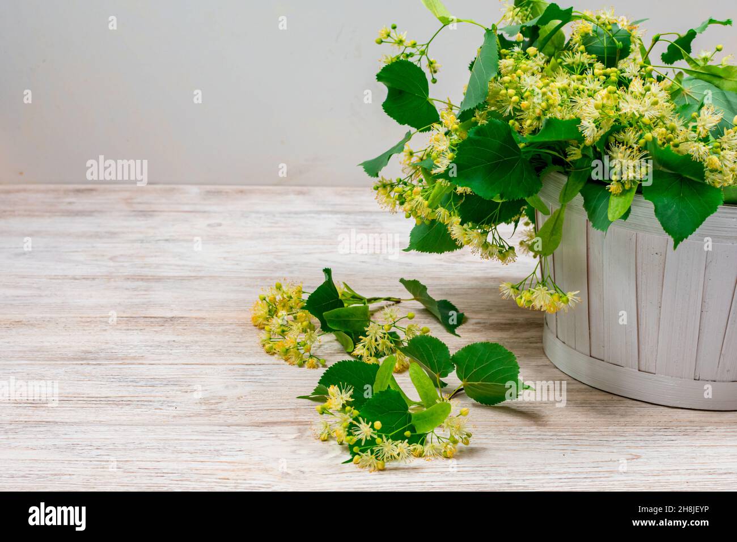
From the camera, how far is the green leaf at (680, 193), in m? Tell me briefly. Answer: Estimated at 0.785 m.
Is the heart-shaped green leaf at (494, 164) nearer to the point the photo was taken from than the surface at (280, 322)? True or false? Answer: true
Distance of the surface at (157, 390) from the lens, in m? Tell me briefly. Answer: About 0.939 m.
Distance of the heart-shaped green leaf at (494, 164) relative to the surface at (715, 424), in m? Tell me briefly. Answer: Estimated: 0.285 m.
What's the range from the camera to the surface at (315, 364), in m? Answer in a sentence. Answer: I'd say 0.973 m.
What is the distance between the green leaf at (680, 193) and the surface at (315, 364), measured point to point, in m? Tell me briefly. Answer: Around 0.363 m, point to point.
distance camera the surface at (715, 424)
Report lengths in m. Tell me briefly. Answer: About 0.878 m from the camera.
